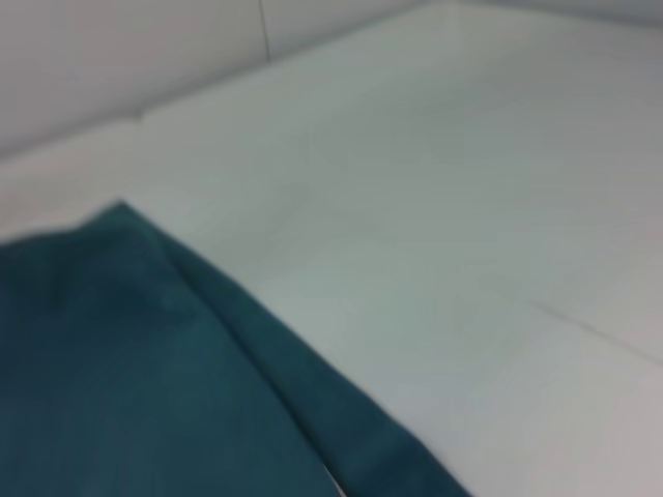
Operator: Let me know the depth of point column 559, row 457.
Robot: 31.9 centimeters
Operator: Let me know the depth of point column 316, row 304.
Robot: 43.6 centimeters
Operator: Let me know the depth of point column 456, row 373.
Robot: 37.1 centimeters
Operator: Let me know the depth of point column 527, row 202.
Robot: 52.4 centimeters
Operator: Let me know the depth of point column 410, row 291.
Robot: 43.9 centimeters
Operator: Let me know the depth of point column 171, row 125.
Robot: 73.9 centimeters
